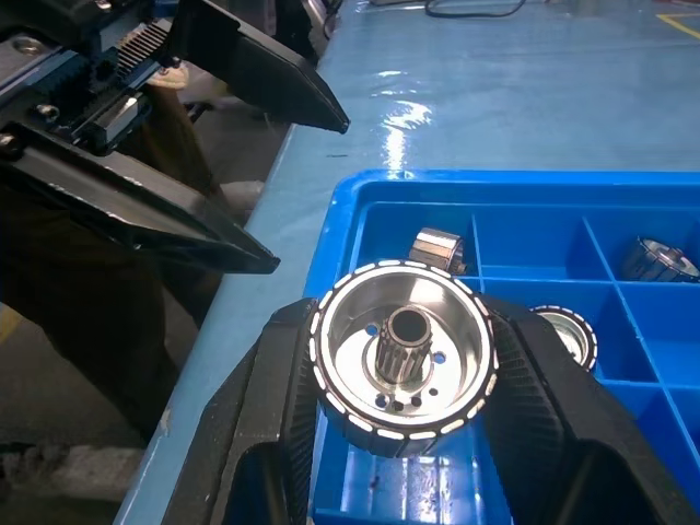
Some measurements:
(1) Is the point at (155, 201) nearer the camera than the point at (353, 398), or is it the reverse?
Solution: point at (353, 398)
(2) Figure out whether the point at (476, 475) or the shiny ribbed silver metal roller located at (400, 358) is nearer the camera.
Solution: shiny ribbed silver metal roller located at (400, 358)
(3) Who's closer to the camera, the point at (668, 232) or the point at (514, 489)?
Solution: point at (514, 489)
(4) Say the depth of the point at (493, 377). Use centimetres.
Solution: 7.9
